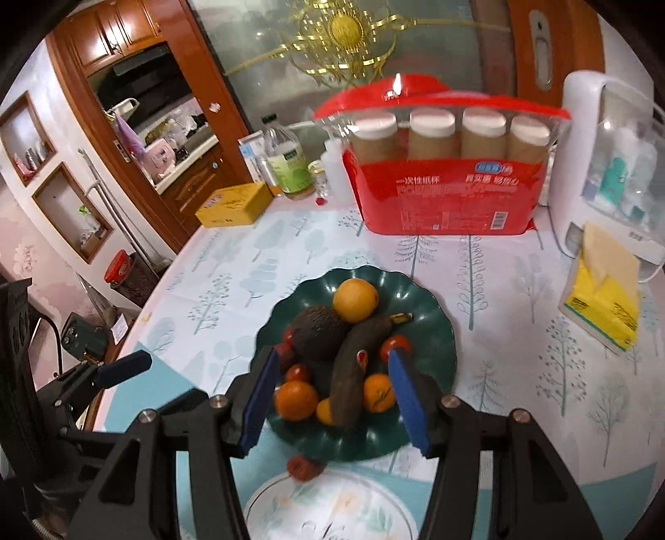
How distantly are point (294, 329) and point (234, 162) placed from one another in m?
0.59

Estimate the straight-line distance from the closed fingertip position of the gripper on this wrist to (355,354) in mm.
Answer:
125

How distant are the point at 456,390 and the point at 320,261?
27.4cm

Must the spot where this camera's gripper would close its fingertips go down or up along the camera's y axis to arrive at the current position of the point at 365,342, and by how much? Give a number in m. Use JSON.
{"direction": "down", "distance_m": 0.022}

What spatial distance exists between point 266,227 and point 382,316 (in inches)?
12.78

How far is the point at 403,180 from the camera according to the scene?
0.29m

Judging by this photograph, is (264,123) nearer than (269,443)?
No

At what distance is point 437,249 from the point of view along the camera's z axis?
1.168 ft

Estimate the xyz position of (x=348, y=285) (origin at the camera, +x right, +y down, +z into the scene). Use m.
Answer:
(0.018, 0.000, 0.293)

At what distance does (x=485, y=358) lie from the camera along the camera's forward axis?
247 millimetres

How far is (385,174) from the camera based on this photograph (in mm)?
285

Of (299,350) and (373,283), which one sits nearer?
(299,350)

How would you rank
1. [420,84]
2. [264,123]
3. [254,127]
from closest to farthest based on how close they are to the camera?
[420,84] → [264,123] → [254,127]

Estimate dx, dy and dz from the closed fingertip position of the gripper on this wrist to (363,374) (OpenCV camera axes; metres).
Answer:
(0.028, 0.051, 0.111)

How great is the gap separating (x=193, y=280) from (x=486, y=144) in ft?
1.80

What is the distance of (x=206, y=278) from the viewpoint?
1.515ft

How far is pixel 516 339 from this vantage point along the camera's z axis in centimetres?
24.4

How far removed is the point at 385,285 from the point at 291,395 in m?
0.18

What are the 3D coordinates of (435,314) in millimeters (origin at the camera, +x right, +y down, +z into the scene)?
(117, 33, 274)

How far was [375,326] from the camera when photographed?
0.27 metres

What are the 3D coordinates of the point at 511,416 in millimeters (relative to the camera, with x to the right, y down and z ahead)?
(59, 43, 61)

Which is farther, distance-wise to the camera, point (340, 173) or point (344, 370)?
point (340, 173)

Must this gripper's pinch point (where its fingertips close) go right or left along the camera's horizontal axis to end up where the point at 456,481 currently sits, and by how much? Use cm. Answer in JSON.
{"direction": "right", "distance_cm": 2.8}

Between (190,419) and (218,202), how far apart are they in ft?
1.94

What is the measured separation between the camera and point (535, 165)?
0.693ft

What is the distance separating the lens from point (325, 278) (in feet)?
1.14

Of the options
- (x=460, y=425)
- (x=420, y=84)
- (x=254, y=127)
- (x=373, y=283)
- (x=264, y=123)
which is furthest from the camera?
(x=254, y=127)
